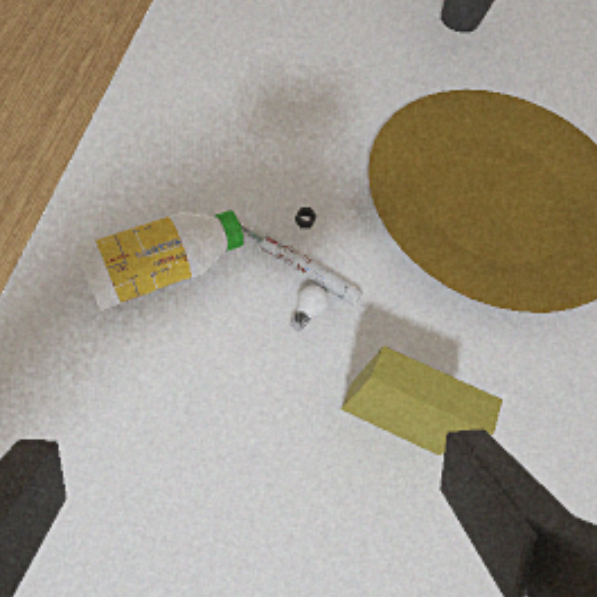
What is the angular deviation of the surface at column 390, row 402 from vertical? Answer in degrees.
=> 0
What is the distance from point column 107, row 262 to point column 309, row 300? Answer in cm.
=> 15.1
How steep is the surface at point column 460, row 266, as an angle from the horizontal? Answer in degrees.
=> 11
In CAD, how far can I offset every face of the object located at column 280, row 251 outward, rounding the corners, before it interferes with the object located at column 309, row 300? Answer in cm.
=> 0.8
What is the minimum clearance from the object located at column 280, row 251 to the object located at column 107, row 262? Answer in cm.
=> 1.0
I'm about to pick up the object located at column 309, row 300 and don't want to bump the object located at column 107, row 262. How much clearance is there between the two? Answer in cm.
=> 5.9
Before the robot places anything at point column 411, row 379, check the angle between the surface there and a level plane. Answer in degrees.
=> 1
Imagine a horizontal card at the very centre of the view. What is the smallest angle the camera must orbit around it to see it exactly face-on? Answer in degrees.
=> 29
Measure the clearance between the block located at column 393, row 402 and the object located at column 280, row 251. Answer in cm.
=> 6.3
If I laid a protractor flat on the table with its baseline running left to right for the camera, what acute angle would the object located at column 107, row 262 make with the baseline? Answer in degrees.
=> 27
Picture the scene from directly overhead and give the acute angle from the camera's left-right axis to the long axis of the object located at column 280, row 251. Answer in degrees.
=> 32
